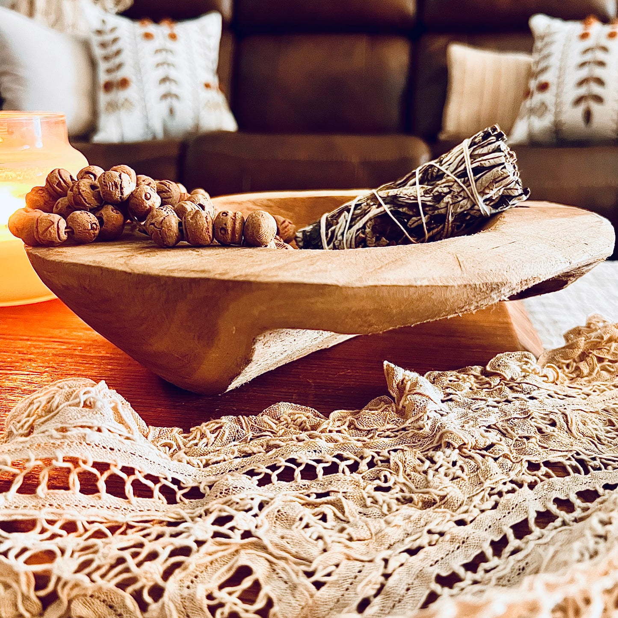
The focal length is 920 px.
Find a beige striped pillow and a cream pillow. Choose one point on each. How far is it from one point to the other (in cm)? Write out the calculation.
Beige striped pillow: at (483, 90), depth ≈ 228.2 cm
Cream pillow: at (158, 78), depth ≈ 226.1 cm
Offset in the image plane ≈ 80.3 cm
Depth offset = 228.2 - 226.1 = 2.1 cm
Total distance = √(offset in the image plane² + depth offset²) = √(80.3² + 2.1²) = 80.3 cm
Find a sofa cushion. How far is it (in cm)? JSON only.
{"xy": [299, 162], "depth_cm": 209.3}
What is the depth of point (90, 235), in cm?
98.2
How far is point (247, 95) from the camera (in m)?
2.546
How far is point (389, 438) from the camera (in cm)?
93.6
